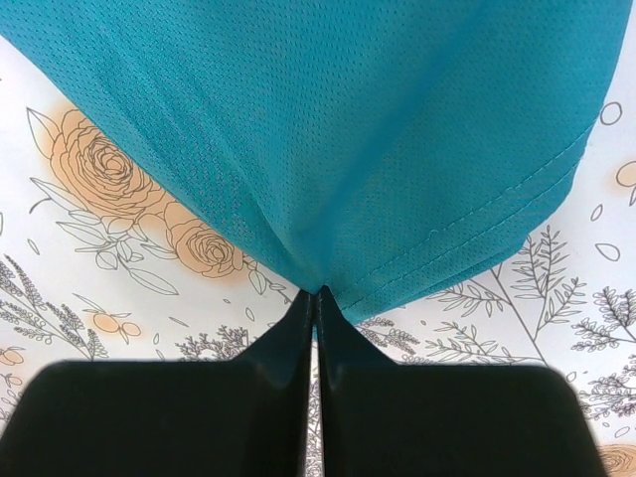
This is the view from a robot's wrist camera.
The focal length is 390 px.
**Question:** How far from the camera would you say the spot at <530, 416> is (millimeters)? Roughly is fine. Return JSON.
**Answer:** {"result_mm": 31}

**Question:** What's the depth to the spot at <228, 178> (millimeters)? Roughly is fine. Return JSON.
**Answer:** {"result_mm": 126}

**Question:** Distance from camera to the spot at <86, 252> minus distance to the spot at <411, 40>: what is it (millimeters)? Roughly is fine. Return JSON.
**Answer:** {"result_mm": 45}

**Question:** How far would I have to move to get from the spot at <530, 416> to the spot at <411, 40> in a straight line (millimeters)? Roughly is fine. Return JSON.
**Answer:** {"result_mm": 99}

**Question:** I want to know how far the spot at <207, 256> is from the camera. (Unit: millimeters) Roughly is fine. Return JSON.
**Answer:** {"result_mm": 145}

